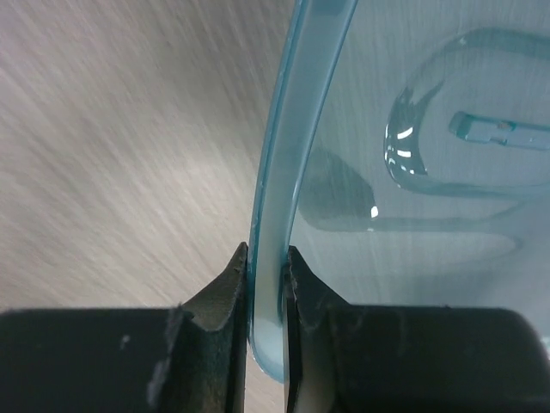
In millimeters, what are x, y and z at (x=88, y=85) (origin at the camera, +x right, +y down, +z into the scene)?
(-81, -53, 144)

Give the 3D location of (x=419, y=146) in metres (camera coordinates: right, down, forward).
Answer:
(0.090, -0.038, 0.209)

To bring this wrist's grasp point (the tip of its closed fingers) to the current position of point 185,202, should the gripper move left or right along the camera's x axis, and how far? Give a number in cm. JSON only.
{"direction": "left", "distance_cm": 4.9}

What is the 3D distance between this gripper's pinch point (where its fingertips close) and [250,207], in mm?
64

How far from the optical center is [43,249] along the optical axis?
19.3 cm

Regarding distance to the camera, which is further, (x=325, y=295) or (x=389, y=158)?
(x=389, y=158)

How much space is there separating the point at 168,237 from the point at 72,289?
0.247 feet

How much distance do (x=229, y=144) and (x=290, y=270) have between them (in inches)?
3.67

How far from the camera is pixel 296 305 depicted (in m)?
0.080

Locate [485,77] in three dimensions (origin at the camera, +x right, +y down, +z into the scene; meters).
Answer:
(0.117, -0.073, 0.186)

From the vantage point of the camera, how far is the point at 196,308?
0.077 m

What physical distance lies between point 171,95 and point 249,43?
0.139 ft

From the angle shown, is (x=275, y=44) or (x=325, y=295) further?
(x=275, y=44)

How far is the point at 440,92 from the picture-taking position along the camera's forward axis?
0.186 metres

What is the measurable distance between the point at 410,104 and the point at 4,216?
0.226m

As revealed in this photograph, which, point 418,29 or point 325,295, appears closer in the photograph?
point 325,295

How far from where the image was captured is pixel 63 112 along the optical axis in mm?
148

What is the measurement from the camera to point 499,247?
0.302m

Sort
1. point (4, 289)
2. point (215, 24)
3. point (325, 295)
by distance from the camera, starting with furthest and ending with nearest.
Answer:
1. point (4, 289)
2. point (215, 24)
3. point (325, 295)

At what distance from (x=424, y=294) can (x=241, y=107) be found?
0.267 meters

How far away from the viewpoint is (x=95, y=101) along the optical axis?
0.149 meters

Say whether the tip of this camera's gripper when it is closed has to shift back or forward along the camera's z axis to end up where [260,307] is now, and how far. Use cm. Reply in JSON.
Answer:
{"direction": "back", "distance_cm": 2.7}

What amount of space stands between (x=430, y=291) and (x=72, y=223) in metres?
0.309

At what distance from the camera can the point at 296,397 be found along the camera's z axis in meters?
0.072

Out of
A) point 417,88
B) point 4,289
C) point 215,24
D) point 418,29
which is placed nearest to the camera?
point 215,24

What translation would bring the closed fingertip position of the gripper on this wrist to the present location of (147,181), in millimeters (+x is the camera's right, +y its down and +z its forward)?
(-65, -32, 31)

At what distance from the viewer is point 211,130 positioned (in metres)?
0.170
